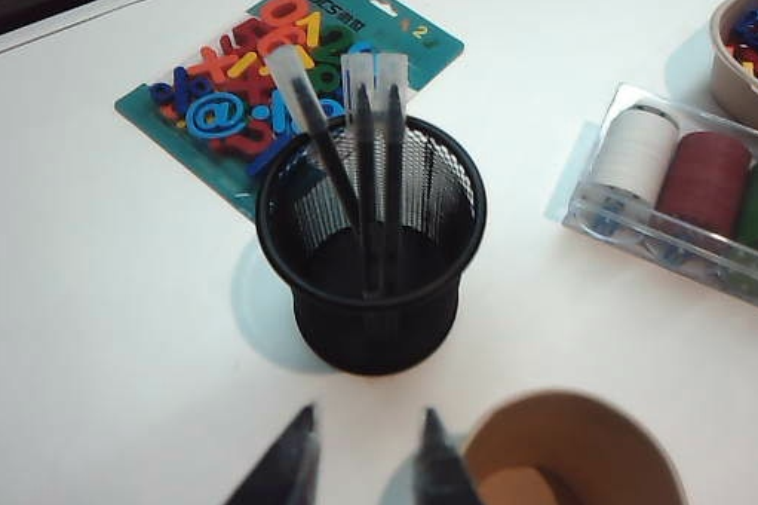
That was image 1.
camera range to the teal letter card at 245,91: 0.400 meters
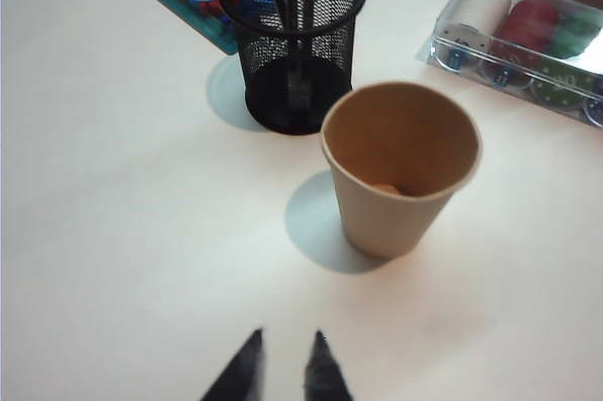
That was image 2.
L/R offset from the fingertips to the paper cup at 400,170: right 0.051 meters
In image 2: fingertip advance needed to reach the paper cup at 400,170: 0.191 meters
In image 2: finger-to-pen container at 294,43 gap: 0.202 meters
